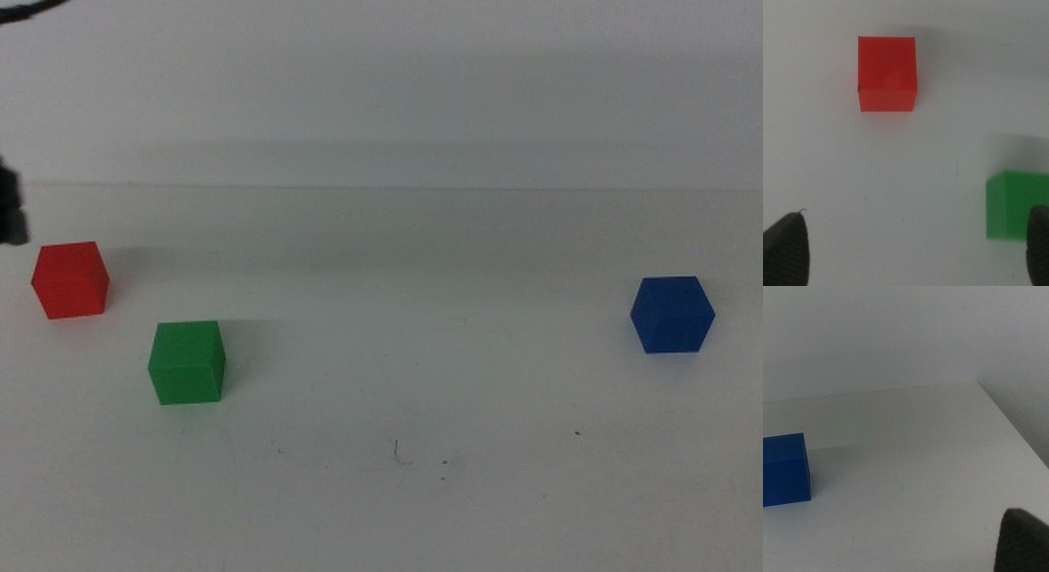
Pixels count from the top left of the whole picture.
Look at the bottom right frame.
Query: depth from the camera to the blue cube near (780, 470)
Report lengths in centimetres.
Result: About 38.2 cm from the camera.
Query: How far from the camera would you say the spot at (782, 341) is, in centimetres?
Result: That's 57.7 cm.
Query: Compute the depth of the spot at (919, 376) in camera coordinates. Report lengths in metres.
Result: Approximately 0.643 m.
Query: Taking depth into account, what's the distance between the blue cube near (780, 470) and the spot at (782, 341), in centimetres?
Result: Around 25.9 cm, point to point.
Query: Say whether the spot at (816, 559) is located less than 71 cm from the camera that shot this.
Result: Yes
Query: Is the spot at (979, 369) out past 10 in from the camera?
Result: Yes
